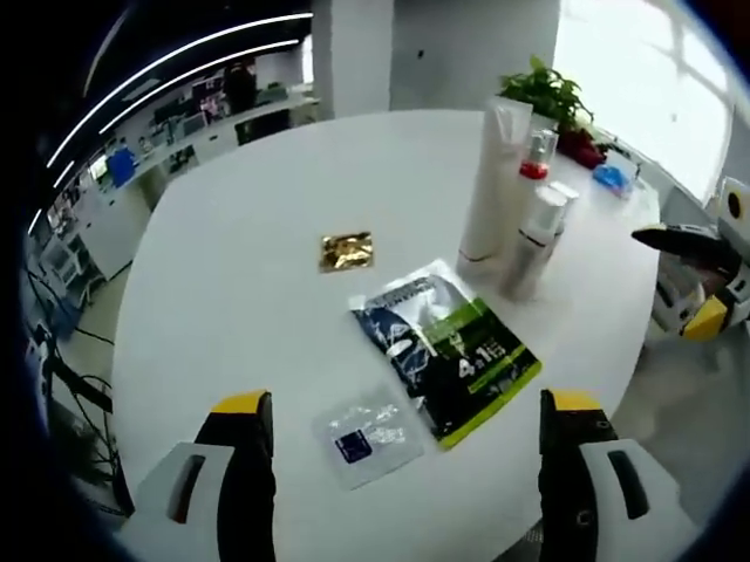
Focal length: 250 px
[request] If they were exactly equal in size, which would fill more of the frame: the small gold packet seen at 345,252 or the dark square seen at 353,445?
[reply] The dark square
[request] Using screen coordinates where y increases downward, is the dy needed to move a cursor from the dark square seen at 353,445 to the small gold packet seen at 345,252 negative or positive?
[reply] Negative
